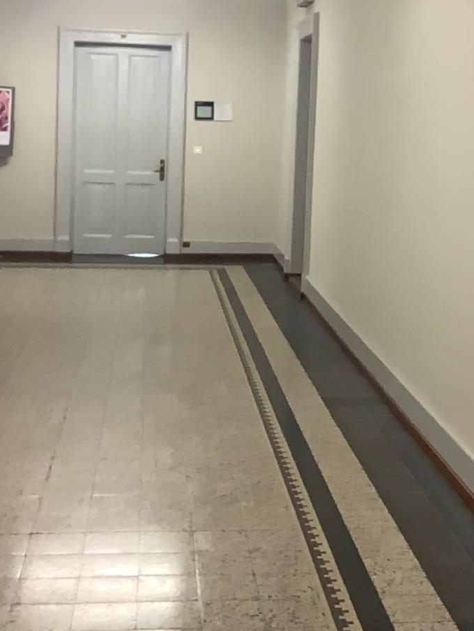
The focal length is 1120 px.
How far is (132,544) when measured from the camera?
4.21m

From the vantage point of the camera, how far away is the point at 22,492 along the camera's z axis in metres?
4.70

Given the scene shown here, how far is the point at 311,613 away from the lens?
3.69 meters

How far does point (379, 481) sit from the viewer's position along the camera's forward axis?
5016 mm

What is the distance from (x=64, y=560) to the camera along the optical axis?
4.05 meters
